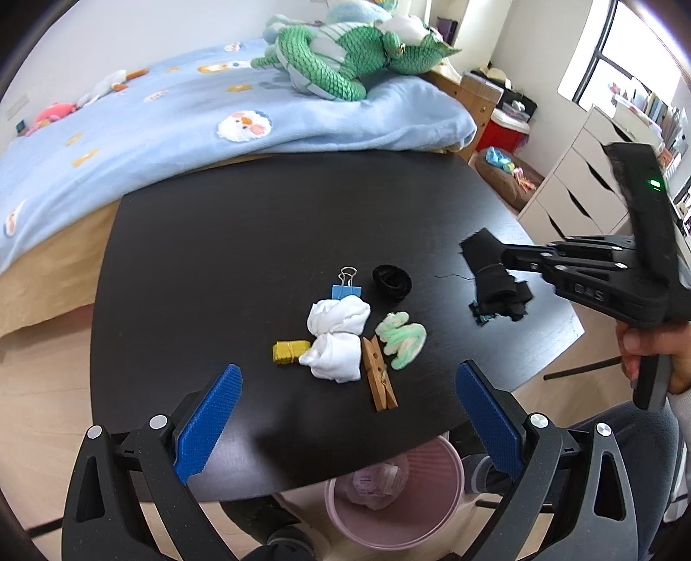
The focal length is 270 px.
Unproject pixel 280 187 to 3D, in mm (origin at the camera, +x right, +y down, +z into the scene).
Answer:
(-86, -133, 308)

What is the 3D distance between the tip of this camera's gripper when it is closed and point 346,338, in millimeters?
60

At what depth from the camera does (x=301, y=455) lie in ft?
0.551

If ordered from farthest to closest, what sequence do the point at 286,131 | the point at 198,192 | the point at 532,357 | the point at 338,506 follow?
the point at 338,506 > the point at 286,131 > the point at 198,192 > the point at 532,357

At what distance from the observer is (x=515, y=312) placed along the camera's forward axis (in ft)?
0.542

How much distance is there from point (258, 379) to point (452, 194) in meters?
0.353

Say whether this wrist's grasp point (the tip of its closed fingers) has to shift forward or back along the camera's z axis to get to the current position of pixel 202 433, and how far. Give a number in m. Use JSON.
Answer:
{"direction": "back", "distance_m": 0.057}

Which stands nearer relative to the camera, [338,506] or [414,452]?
[338,506]

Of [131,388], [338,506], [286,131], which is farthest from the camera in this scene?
[338,506]

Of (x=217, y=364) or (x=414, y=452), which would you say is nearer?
(x=217, y=364)

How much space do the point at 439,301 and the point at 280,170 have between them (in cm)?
26.3

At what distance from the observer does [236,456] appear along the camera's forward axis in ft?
0.518

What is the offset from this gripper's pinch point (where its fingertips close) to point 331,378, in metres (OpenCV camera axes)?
(-0.013, 0.027, 0.053)

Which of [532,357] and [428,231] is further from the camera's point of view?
[428,231]

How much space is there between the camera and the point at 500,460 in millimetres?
65

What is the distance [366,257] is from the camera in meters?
0.268

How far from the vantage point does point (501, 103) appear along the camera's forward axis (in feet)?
3.414

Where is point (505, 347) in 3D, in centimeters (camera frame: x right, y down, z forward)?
(16.3, 5.7, 23.9)

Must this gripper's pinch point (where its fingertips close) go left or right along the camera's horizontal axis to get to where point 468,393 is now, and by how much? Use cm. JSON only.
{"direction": "right", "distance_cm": 5.0}

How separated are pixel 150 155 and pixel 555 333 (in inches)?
23.96

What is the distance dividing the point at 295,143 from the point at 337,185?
0.350 feet

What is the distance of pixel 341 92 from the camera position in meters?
0.359

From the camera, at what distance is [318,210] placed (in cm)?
29.4

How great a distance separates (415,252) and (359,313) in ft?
0.399

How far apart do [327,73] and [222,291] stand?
383 mm

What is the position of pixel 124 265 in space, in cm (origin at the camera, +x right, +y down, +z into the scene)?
(-25.1, -3.0, 21.8)

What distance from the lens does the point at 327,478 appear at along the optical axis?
0.161m
